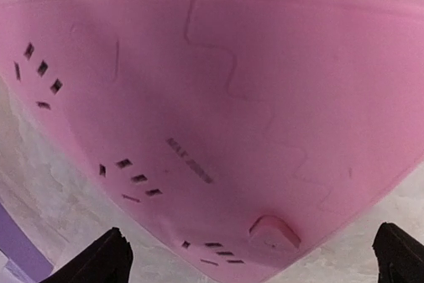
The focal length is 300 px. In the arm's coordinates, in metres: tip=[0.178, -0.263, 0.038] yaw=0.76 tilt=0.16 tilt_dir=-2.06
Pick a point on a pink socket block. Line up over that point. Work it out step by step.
Pink socket block: at (247, 92)
Where the gripper would land: (250, 246)
Error right in the image ≈ 0.002 m
Error up in the image ≈ 0.066 m
Image right, in the arm's axes = (cos(yaw), sin(yaw)) = (cos(0.76), sin(0.76)) = (0.725, 0.689)
Image up, in the arm's axes = (-sin(yaw), cos(yaw)) = (-0.689, 0.725)
Move = error right · image right + error up · image up = 0.002 · (0.725, 0.689) + 0.066 · (-0.689, 0.725) = (-0.044, 0.049) m
New position = tip + move = (0.178, -0.263) + (-0.044, 0.049) = (0.134, -0.214) m
Distance to move = √((-0.044)² + 0.049²) = 0.066 m
Lined up already (within 0.02 m)? 0.066 ≥ 0.02, so no
